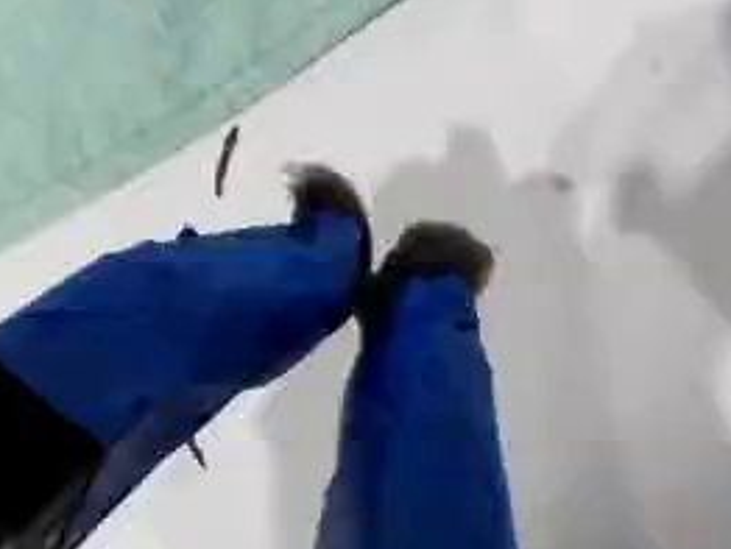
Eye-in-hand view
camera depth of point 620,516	20.9 cm.
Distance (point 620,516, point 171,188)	9.6 cm.
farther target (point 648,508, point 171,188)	Point 171,188.
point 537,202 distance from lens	21.4 cm.
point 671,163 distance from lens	20.5 cm.
